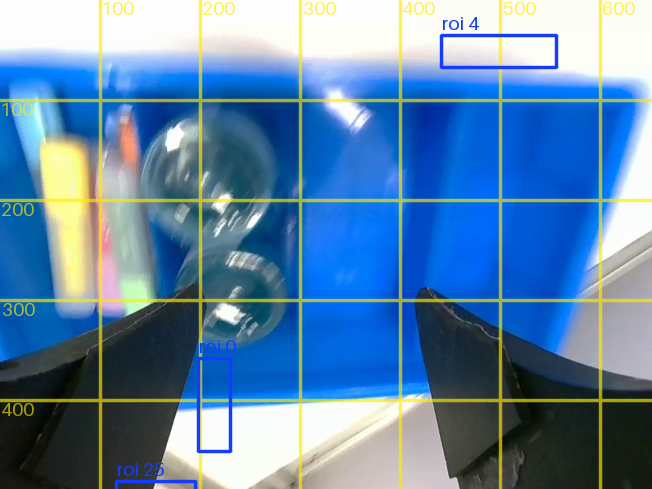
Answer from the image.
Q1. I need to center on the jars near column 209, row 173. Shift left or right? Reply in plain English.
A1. Left for the jars near column 209, row 173.

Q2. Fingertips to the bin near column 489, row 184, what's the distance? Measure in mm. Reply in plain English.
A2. Looks like 210 millimeters.

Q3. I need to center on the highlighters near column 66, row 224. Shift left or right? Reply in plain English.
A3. Left.

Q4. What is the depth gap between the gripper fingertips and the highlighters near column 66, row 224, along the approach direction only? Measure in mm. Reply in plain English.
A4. Still 80 millimeters.

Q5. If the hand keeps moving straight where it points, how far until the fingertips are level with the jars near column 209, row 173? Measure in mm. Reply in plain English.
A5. 73 millimeters ahead.

